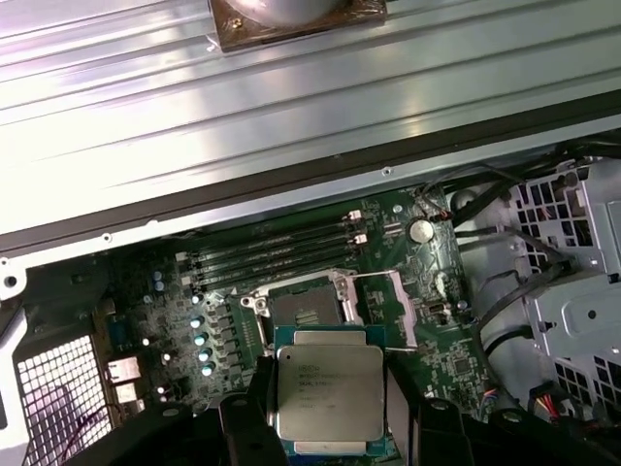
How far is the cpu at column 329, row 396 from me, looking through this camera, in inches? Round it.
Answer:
6in
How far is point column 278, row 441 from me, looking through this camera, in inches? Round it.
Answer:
3in
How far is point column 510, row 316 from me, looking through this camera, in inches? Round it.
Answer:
14in
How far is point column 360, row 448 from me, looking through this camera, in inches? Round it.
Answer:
6in
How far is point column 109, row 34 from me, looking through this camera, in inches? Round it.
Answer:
14in
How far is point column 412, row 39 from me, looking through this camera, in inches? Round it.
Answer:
14in
